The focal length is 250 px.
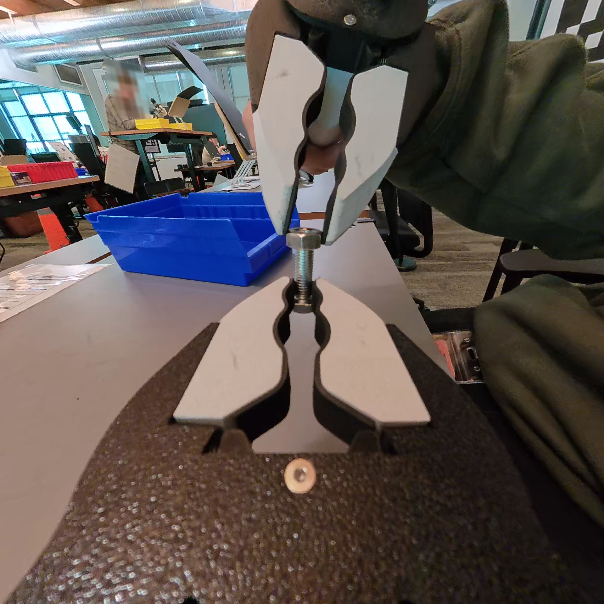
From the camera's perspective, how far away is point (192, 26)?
4.448 m

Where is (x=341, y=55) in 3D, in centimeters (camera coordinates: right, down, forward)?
(2.1, -12.8, 13.2)

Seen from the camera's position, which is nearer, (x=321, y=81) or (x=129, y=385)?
(x=321, y=81)

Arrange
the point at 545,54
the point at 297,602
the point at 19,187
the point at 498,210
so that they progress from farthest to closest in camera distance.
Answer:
the point at 19,187, the point at 498,210, the point at 545,54, the point at 297,602

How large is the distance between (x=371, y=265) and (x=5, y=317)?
1.752ft

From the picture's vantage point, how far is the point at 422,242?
2240 mm

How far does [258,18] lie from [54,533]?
289 mm

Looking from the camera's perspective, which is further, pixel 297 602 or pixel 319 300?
pixel 319 300

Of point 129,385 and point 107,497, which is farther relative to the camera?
point 129,385

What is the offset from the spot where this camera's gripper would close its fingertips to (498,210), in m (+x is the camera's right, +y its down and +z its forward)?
(0.179, -0.072, 0.088)

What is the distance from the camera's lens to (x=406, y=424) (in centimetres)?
6.2

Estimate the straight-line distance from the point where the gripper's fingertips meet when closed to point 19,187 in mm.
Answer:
2070

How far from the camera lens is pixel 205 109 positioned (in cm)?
493.3

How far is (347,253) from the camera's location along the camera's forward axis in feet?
1.558

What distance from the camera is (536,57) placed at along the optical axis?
167mm

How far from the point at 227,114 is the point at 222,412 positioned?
131.3cm

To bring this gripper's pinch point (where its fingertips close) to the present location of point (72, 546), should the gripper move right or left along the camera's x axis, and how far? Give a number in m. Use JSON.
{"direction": "left", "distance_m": 0.039}

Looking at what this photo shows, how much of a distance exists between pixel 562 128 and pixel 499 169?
0.135 ft

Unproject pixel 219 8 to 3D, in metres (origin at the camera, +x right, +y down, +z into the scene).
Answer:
(-1.327, -4.693, 4.058)

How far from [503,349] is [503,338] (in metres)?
0.014

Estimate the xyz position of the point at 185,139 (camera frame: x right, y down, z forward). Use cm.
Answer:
(-141.3, -197.0, 307.3)

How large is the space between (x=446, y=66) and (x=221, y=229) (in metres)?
0.265

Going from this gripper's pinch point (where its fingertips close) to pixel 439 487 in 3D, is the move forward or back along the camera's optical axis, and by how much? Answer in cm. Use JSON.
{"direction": "back", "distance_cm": 9.5}

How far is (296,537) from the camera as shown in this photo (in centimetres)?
4.1

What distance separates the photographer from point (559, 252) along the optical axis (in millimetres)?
264

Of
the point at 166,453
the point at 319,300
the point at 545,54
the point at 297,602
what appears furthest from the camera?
the point at 545,54

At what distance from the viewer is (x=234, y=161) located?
13.988 ft
